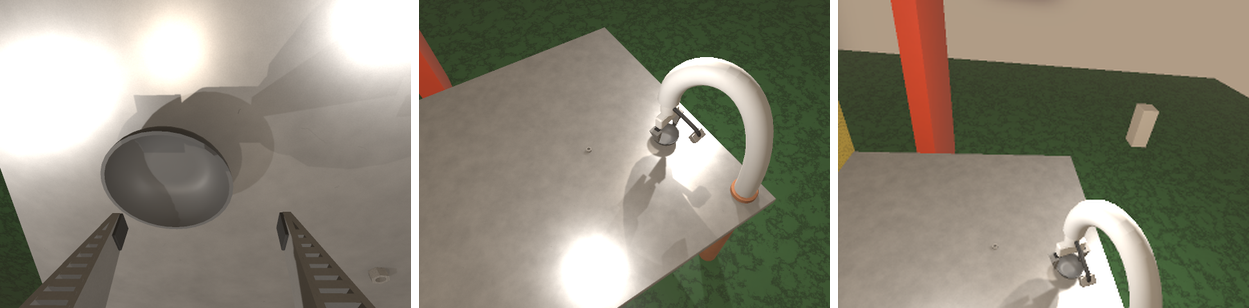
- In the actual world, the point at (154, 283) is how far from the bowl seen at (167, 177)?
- Approximately 211 mm.
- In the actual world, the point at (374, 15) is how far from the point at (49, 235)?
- Approximately 376 mm.
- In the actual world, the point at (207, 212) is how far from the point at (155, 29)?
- Approximately 150 mm.
